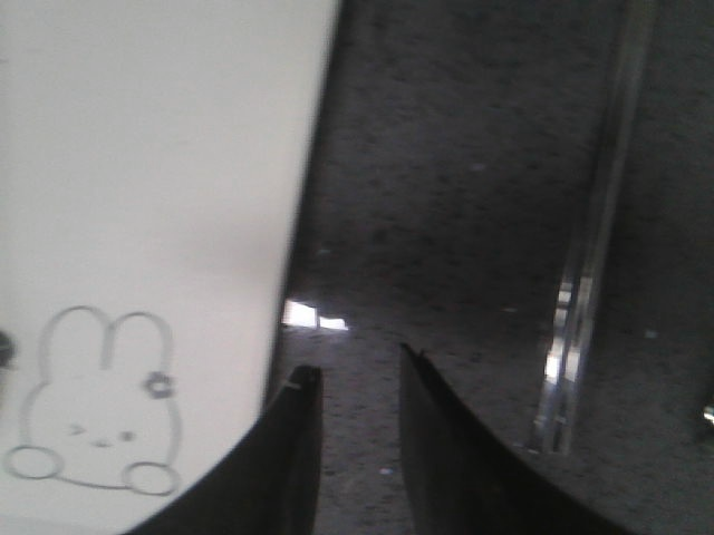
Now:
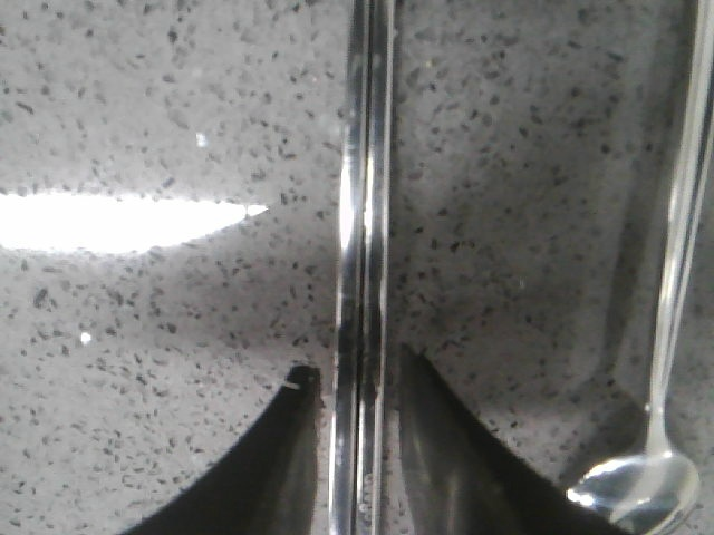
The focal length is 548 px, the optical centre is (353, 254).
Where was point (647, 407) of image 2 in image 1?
out of view
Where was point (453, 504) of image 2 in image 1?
on the gripper
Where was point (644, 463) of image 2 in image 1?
out of view
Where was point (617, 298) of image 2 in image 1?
out of view
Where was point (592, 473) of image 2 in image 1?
out of view
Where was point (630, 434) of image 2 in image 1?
out of view
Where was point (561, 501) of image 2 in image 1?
on the gripper
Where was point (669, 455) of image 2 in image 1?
out of view
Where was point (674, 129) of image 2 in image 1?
out of view
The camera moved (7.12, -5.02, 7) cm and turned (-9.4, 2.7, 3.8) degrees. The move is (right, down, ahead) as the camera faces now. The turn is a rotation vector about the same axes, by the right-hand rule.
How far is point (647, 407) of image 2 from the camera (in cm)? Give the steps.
Match in image 1: out of view, so can't triangulate
Estimated depth ≈ 14.3 cm
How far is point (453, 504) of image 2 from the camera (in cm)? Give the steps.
Match in image 1: it moves with the camera, so can't triangulate
Estimated depth ≈ 7.0 cm
